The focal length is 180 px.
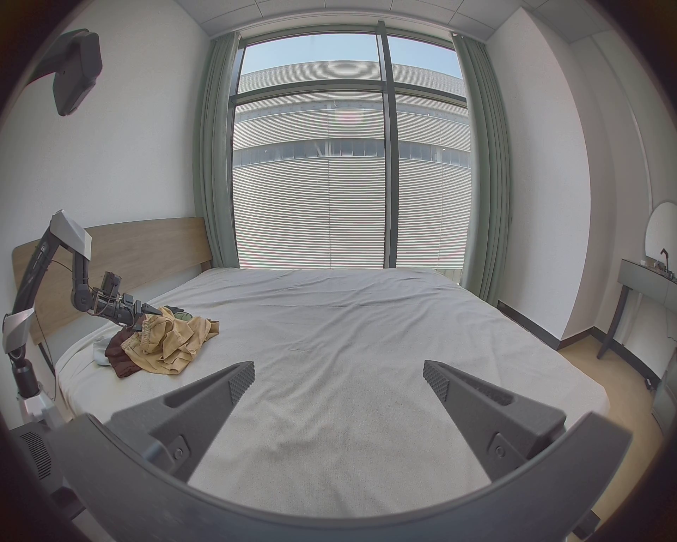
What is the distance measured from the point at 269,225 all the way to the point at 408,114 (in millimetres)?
1573

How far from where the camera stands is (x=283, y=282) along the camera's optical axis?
1.165m

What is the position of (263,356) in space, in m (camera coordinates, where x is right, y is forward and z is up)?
(-0.225, 0.503, -0.258)

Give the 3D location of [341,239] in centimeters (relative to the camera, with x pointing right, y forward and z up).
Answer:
(3.2, 158.3, 28.3)

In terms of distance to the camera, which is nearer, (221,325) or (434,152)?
(221,325)

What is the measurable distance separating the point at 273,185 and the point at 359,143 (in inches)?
32.64

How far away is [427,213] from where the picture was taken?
1407 mm

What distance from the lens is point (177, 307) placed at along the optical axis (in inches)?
29.25

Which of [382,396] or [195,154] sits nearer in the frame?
[382,396]

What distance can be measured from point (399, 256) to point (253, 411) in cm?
143.3

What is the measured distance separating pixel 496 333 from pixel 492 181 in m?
1.394

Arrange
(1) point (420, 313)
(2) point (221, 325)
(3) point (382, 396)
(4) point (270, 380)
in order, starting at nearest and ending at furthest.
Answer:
(3) point (382, 396) < (4) point (270, 380) < (2) point (221, 325) < (1) point (420, 313)

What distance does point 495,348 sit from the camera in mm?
455

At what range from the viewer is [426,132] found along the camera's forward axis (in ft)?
4.072

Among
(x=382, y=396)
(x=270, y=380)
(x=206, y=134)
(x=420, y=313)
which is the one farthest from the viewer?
(x=206, y=134)

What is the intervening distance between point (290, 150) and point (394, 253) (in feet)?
4.174

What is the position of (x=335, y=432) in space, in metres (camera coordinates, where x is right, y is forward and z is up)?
(-0.004, 0.287, -0.313)

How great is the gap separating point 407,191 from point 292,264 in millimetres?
1166

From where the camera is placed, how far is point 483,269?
134.5 cm

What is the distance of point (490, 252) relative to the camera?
1.289 metres

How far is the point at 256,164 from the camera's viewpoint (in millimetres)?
1414

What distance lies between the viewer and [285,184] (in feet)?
4.788

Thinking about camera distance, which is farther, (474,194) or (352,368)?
(474,194)
